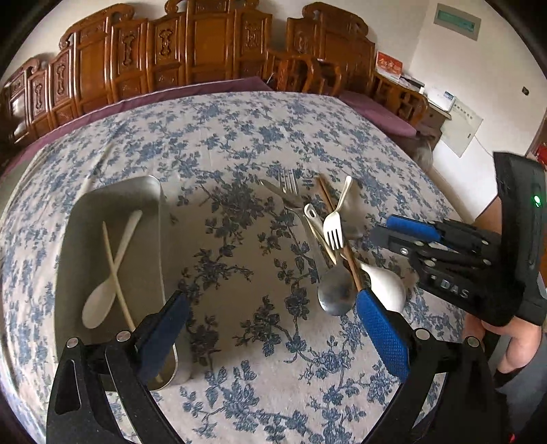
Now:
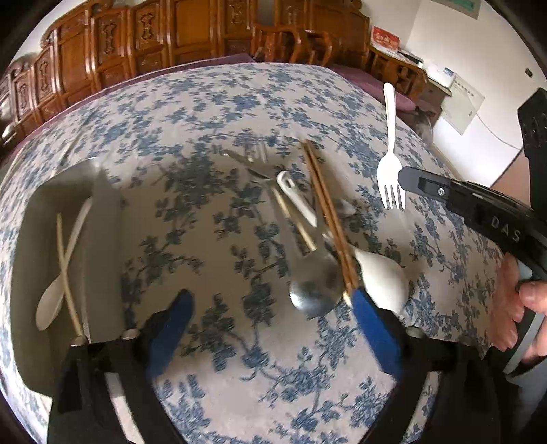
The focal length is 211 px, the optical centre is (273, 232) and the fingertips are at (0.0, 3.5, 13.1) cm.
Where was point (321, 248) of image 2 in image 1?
[341, 263]
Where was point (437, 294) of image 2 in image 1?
[430, 300]
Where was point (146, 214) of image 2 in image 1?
[197, 230]
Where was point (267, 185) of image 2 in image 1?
[298, 212]
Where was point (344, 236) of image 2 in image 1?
[357, 254]
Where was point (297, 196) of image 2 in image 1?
[319, 223]
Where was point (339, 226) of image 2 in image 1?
[354, 246]
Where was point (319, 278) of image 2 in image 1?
[337, 290]
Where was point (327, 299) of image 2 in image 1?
[344, 305]
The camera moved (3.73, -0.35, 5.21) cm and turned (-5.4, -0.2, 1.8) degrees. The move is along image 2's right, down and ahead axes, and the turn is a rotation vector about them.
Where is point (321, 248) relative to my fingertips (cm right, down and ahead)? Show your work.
Same point in image 1: (341, 263)
Lens distortion: too large to triangulate
Estimated depth ~ 17.5 cm
Right of the camera = (x - centre x) * depth / focal length = (321 - 273) * 17.5 / 211 = 4.0 cm
Down from the camera = (y - centre y) * depth / focal length = (248 - 232) * 17.5 / 211 = 1.3 cm
Offset = (right, down, depth) - fingertips = (4.0, 1.3, 17.5) - (0.0, 3.5, 13.1) = (4.0, -2.2, 4.4) cm
Between the fingers? no
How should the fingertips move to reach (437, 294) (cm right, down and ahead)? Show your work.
Same point in image 1: (430, 300)
Lens distortion: too large to triangulate
Estimated depth ~ 16.8 cm
Right of the camera ~ 17.7 cm
Down from the camera ~ 6.7 cm
Offset = (right, down, depth) - fingertips = (17.7, 6.7, 16.8) - (0.0, 3.5, 13.1) = (17.7, 3.2, 3.7) cm
Between the fingers? no
